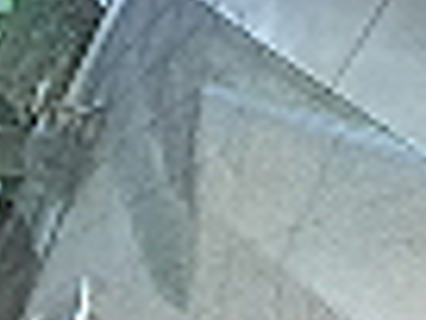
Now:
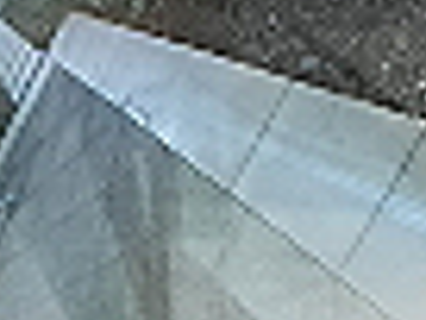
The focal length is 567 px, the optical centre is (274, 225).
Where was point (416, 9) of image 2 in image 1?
out of view
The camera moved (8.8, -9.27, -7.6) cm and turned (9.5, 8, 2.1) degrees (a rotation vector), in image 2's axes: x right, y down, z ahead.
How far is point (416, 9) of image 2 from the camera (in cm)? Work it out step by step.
In image 1: out of view, so can't triangulate
Estimated depth ≈ 169.8 cm
